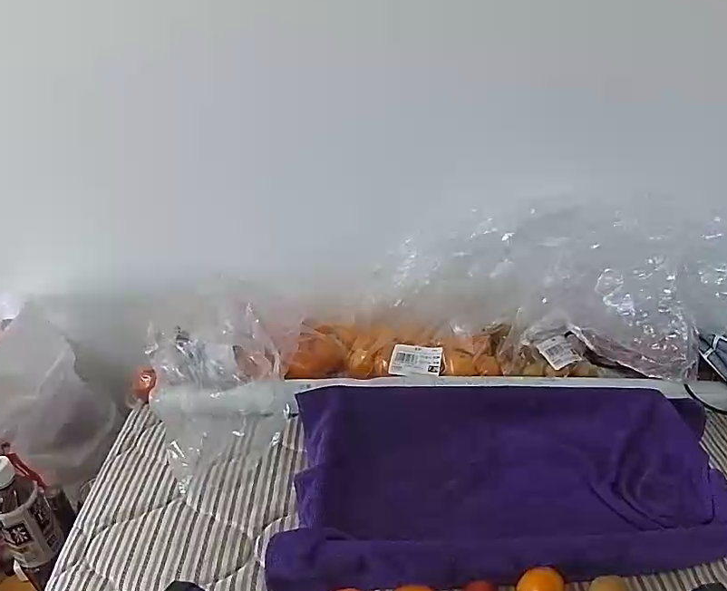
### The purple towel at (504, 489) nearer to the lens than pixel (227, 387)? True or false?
True.

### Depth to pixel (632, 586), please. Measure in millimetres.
325 mm.

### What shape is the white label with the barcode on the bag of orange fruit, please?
Roughly rectangular

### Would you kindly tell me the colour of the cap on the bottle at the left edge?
The bottle's cap is white.

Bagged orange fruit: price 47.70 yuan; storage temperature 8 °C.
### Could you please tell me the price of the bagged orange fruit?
47.70 yuan

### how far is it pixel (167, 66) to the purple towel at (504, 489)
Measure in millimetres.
587 mm.

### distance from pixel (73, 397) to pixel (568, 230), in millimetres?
628 mm.

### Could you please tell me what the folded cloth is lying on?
The folded cloth is lying on a striped, quilted surface that looks like a mattress.

